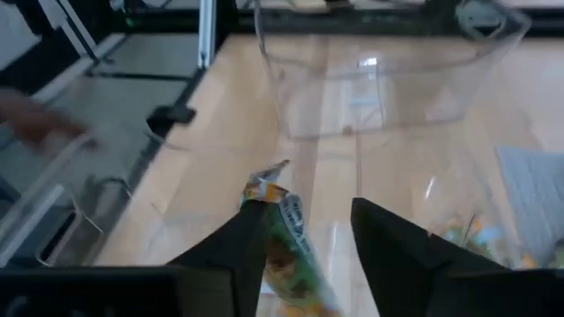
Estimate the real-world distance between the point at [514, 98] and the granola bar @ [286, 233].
They're about 47.7 centimetres apart.

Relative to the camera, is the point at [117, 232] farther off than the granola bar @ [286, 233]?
Yes.

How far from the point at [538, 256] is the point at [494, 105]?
roughly 24.6 centimetres

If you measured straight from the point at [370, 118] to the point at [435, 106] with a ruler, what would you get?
About 9.0 centimetres.

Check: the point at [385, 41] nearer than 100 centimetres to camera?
Yes.

